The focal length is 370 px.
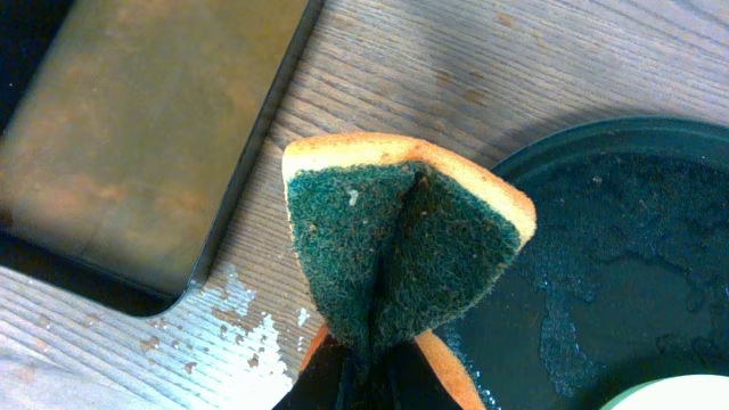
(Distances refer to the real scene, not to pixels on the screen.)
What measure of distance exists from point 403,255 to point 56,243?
0.911 ft

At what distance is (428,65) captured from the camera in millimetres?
272

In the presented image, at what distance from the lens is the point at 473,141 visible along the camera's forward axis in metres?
0.27

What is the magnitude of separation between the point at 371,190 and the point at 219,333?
0.22 meters

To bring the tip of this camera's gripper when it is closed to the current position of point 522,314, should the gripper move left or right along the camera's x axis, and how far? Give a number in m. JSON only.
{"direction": "right", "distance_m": 0.104}

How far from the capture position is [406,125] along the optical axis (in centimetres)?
26.6

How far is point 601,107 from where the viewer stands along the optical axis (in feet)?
0.89

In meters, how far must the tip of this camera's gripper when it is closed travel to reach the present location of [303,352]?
0.17

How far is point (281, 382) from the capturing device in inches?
9.44

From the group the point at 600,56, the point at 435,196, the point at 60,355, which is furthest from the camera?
the point at 600,56

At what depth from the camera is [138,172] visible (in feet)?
0.84

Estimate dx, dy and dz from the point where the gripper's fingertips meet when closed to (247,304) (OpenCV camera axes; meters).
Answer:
(-0.079, 0.033, 0.151)

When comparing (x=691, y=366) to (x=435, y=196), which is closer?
(x=435, y=196)

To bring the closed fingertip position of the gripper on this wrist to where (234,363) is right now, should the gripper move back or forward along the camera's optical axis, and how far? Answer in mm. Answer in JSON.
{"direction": "forward", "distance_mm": 146}

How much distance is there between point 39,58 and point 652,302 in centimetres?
46.0

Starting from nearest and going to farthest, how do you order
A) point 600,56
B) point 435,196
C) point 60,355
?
point 435,196
point 60,355
point 600,56

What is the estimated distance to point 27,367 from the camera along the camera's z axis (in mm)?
239

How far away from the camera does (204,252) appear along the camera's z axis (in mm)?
218

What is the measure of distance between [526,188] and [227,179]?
0.21m

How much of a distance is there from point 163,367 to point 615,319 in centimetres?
30.2

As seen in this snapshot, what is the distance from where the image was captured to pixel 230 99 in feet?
0.86

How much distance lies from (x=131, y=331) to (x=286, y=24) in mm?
240

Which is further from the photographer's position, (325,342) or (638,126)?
(638,126)

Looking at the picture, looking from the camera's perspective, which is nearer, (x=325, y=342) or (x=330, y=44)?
(x=325, y=342)

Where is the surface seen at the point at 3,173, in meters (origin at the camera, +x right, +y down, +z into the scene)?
(-0.250, -0.022, 0.252)

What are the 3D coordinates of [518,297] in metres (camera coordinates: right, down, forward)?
(0.102, 0.062, 0.248)

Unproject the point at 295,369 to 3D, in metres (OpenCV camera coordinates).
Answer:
(-0.047, 0.107, 0.241)
